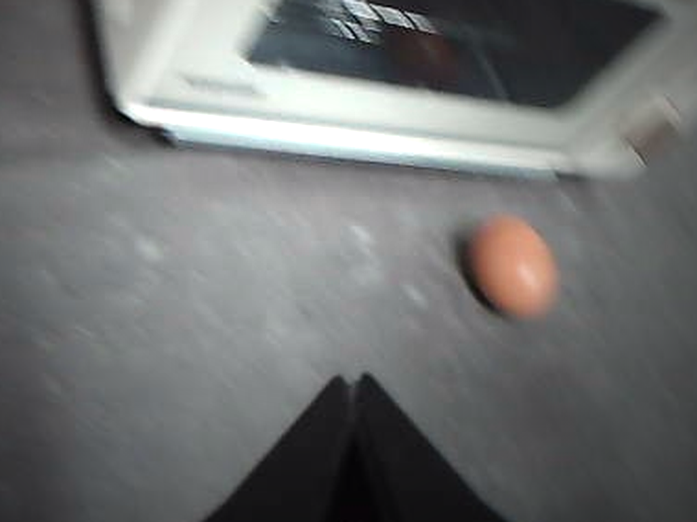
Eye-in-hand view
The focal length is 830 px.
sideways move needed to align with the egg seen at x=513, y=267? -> right 3.5 inches
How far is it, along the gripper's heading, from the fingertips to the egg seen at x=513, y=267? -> 12.5 inches
